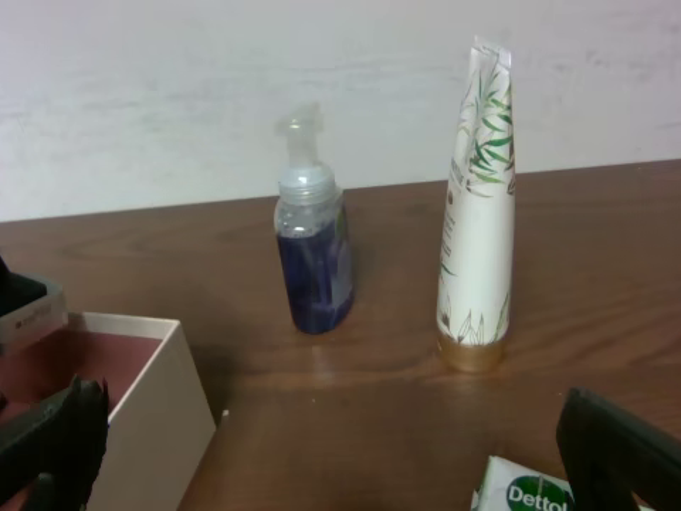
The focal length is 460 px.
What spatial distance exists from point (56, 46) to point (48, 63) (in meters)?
0.022

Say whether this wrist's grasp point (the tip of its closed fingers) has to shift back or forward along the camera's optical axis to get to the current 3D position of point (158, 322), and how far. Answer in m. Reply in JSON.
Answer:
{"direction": "forward", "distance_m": 0.156}

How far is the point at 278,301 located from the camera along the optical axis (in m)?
0.413

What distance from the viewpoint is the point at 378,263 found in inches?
17.89

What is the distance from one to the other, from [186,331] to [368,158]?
312 mm

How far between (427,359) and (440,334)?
2.6 centimetres

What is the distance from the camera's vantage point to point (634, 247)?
436 millimetres

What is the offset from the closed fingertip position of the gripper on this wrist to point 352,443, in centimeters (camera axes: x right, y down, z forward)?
(0.9, 8.1, 18.8)

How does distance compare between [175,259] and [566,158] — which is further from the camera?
[566,158]

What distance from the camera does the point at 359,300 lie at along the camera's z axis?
0.405 meters

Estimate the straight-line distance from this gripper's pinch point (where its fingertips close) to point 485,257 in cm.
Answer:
20.3

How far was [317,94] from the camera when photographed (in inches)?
20.97

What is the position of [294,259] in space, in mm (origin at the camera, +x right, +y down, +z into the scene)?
(-34, 3, 337)

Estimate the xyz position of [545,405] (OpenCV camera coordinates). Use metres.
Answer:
(0.130, 0.095, 0.294)

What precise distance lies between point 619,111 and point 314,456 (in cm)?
53.6

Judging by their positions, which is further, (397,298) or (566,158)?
(566,158)

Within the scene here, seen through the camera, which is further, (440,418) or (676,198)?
(676,198)

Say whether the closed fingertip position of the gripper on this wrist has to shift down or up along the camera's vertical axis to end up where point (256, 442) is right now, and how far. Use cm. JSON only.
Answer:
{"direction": "down", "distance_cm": 8.4}

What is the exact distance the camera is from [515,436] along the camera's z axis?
10.92 inches

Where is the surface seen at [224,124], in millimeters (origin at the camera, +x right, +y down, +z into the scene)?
(-139, -157, 548)

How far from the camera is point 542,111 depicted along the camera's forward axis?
55.4 centimetres

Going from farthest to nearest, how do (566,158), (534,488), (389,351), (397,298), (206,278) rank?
(566,158), (206,278), (397,298), (389,351), (534,488)

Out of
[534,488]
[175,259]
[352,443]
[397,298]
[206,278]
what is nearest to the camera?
[534,488]

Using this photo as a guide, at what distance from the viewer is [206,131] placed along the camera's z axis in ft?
1.811

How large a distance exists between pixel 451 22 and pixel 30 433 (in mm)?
536

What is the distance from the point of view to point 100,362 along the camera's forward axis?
0.924ft

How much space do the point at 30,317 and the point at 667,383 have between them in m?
0.378
